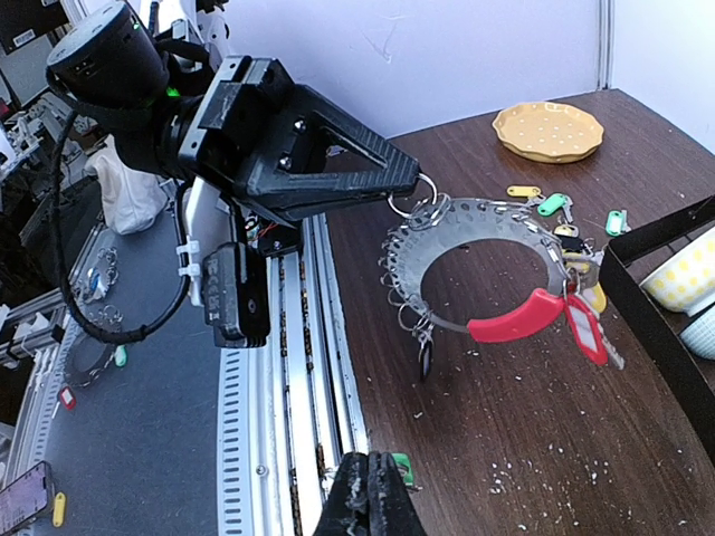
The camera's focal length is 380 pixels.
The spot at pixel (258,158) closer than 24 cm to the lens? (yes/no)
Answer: yes
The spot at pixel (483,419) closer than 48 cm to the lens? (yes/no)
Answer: yes
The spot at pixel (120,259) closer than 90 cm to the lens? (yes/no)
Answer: yes
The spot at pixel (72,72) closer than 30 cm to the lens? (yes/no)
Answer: yes
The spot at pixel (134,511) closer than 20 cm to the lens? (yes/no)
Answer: no
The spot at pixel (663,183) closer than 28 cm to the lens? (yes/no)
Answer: no
